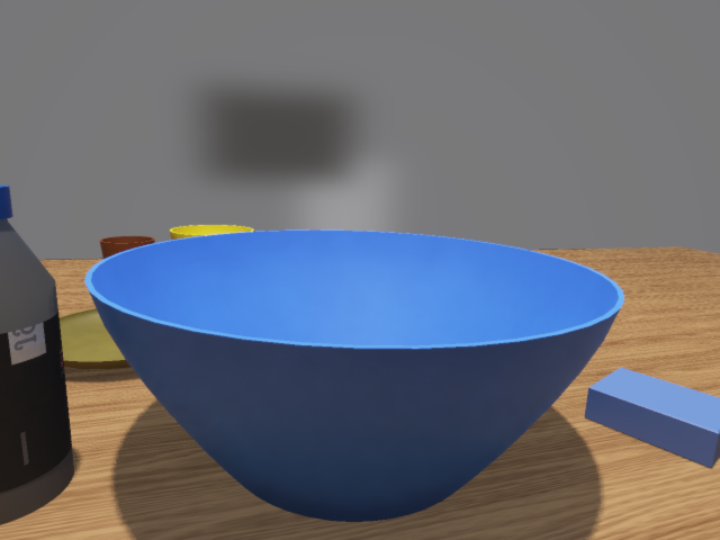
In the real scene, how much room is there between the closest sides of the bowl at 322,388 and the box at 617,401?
6 centimetres

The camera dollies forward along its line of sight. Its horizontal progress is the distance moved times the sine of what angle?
78 degrees

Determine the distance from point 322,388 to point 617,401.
23 centimetres

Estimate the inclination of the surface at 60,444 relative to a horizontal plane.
90 degrees

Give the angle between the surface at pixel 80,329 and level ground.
22 degrees

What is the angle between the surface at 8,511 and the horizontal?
90 degrees

